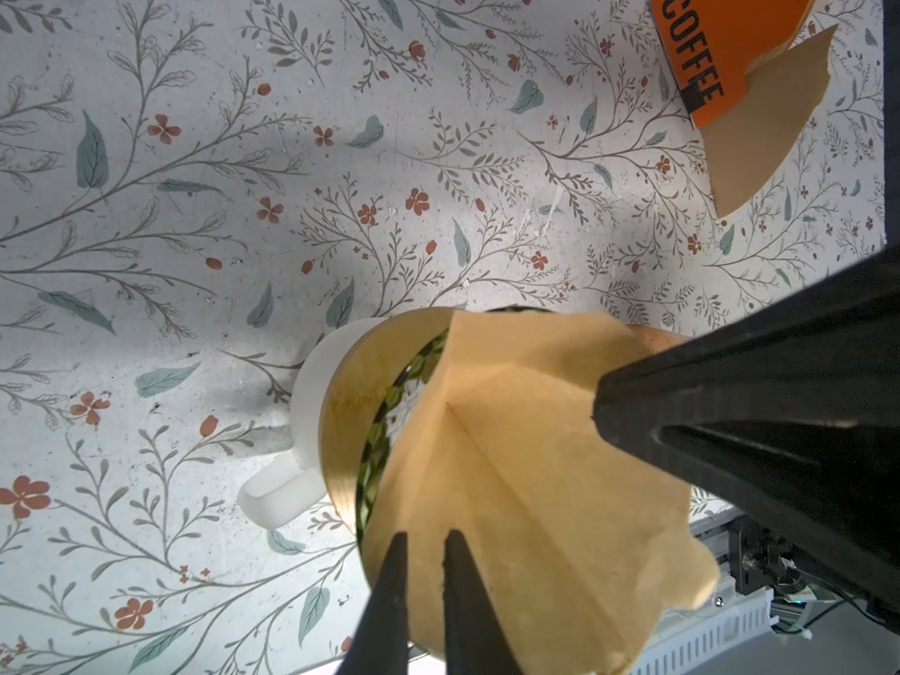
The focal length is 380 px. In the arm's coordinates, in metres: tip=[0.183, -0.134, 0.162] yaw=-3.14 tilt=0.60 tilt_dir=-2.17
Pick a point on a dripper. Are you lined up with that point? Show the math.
Dripper: pixel (347, 410)
Spot straight below the gripper: (413, 544)
Error right in the picture ≈ -0.010 m
Error up in the picture ≈ 0.027 m
Picture right, in the arm's axes = (cos(yaw), sin(yaw)) = (cos(-3.14), sin(-3.14)) = (-1.000, -0.002)
Picture up, in the arm's axes = (-sin(yaw), cos(yaw)) = (0.002, -1.000)
Move = error right × picture right + error up × picture up = -0.010 × (-1.000, -0.002) + 0.027 × (0.002, -1.000) = (0.010, -0.027) m
Goal = tip + move = (0.183, -0.134) + (0.010, -0.027) = (0.193, -0.161) m
Distance to move = √(0.010² + (-0.027)²) = 0.029 m
Lined up (within 0.02 m)? 0.029 ≥ 0.02, so no
